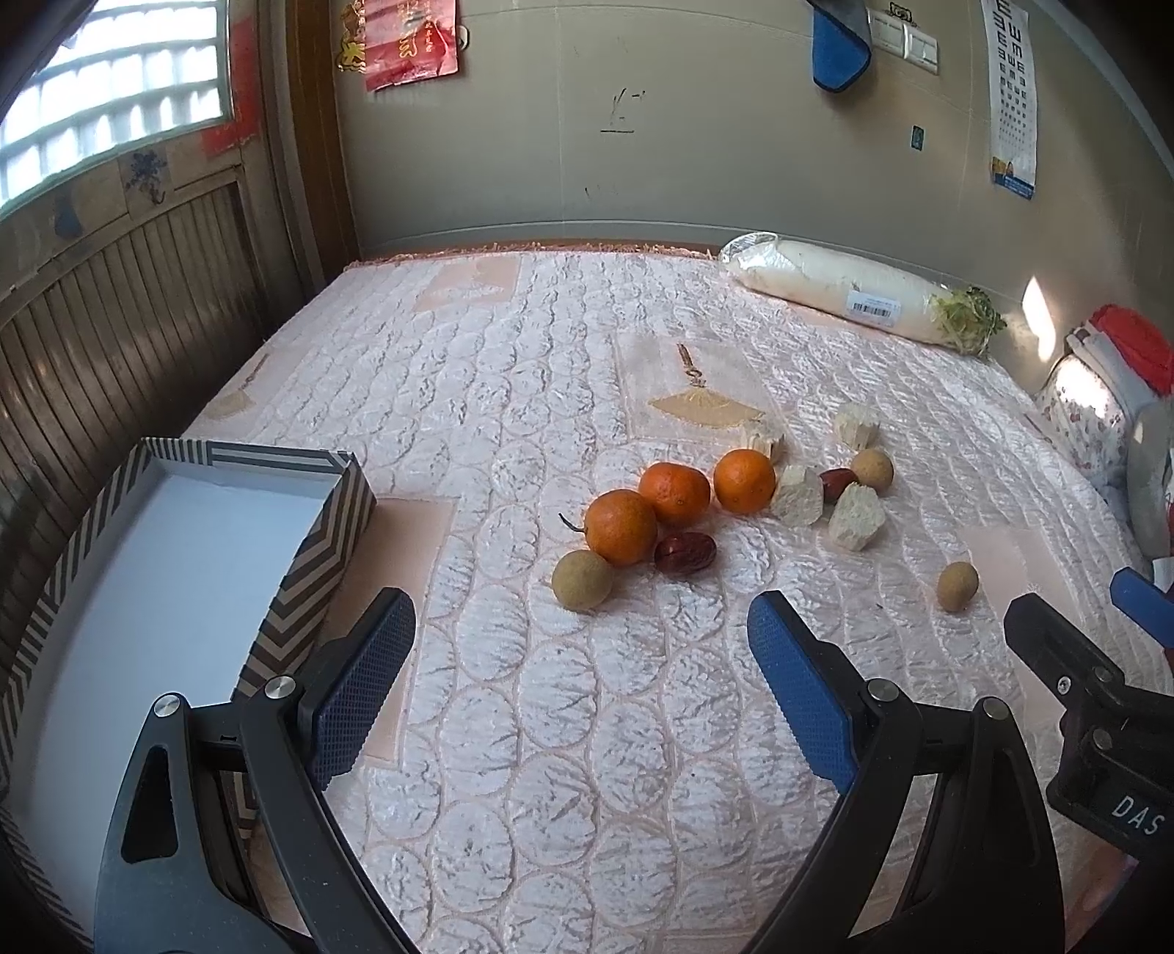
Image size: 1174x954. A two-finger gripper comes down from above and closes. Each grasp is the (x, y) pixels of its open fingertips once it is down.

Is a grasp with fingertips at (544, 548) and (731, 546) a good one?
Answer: Yes

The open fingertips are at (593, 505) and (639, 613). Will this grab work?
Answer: Yes

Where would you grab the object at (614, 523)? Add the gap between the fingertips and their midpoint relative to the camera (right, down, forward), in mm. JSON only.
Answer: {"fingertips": [[591, 491], [653, 612]], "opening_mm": 72, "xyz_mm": [17, 30, 200]}

